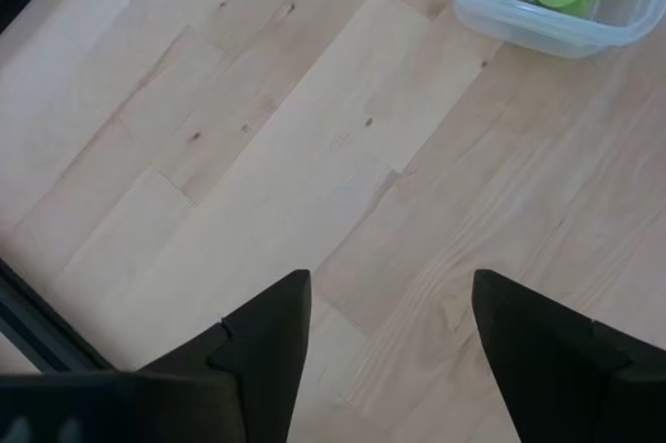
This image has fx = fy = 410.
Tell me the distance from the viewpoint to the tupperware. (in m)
Looks like 0.216 metres.
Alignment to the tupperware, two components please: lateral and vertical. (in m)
About 0.096 metres right and 0.082 metres up.
